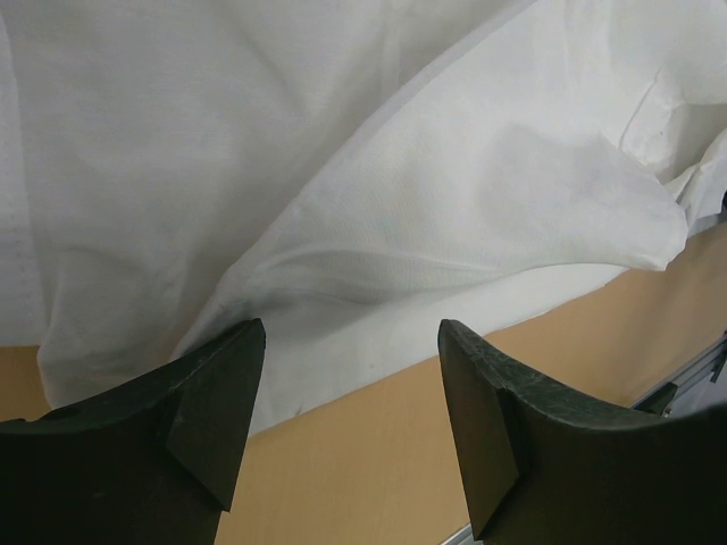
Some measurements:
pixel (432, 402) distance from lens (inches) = 9.4
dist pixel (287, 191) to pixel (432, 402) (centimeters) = 15.0
